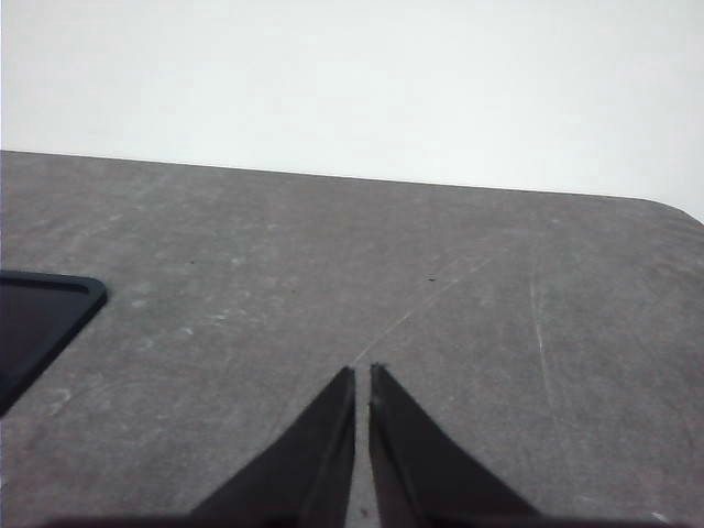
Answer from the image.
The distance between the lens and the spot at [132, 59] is 65.7 centimeters.
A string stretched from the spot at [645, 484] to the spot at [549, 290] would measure 21.6 centimeters.
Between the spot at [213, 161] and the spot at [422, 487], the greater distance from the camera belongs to the spot at [213, 161].
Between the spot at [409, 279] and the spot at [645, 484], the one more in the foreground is the spot at [645, 484].
